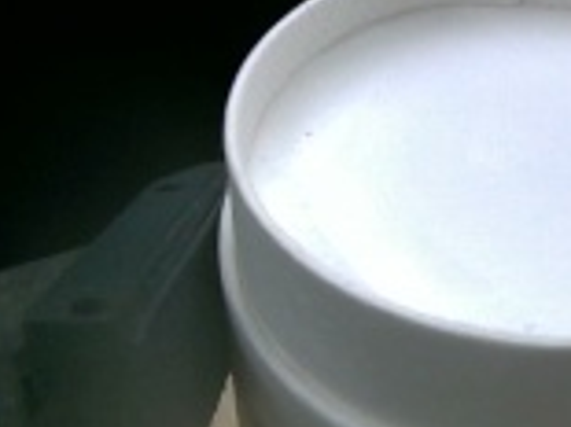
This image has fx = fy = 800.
> How far would I have to move to get from the top cup seen at 539,274 to the point at 289,71 in a straight line? Roughly is fine. Reply in plain English.
I'd say 4cm.
> Depth to the point at 513,174, please. Roughly is fine. Reply in plain English.
The point at 513,174 sits about 8cm away.
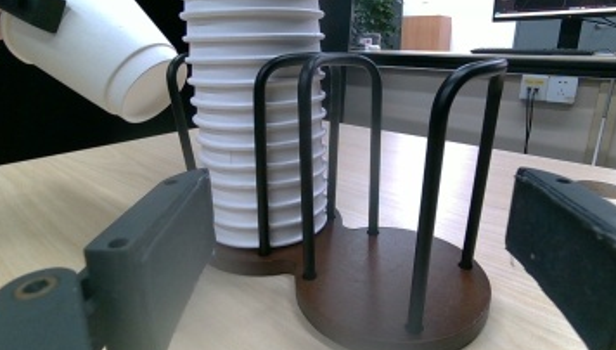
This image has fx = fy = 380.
> How far would I have to move to get from the holder seen at 386,295 to the held cup seen at 92,35 in a straight line? Roughly is fine. Reply in plain English.
I'd say 24cm.
> Depth to the holder seen at 386,295, please. Roughly is fine. Reply in plain English.
The holder seen at 386,295 sits about 19cm away.
